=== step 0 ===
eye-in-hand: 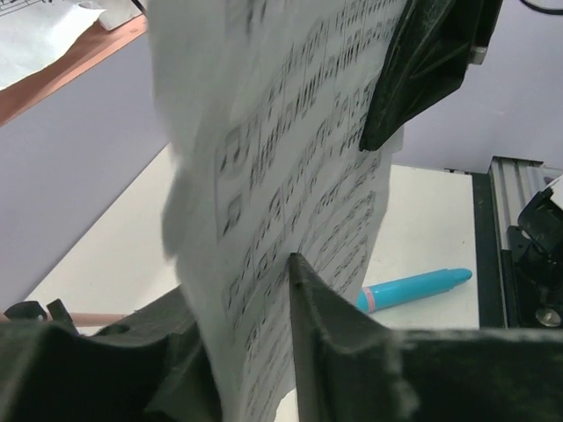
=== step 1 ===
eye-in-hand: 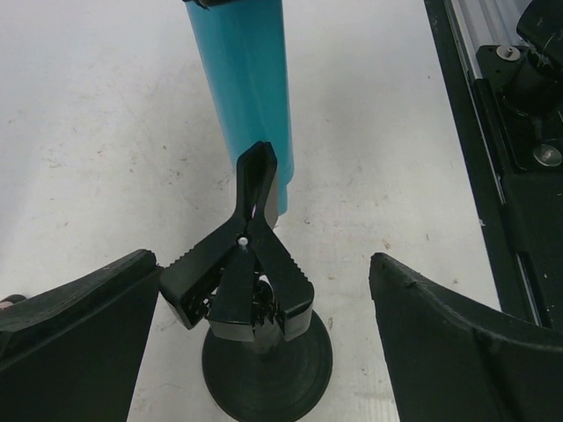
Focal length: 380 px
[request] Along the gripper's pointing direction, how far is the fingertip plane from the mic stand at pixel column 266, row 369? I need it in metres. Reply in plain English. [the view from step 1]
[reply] The gripper's remaining advance to be level with the mic stand at pixel column 266, row 369 is 0.019 meters.
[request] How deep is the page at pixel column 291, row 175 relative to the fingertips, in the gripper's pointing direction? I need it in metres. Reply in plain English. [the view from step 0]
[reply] Along the tool axis, the page at pixel column 291, row 175 sits beyond the tool tip by 0.009 meters.
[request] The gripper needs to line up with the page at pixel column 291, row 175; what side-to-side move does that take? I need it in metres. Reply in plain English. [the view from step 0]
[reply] The left/right displacement of the page at pixel column 291, row 175 relative to the tool tip is 0.011 meters right.
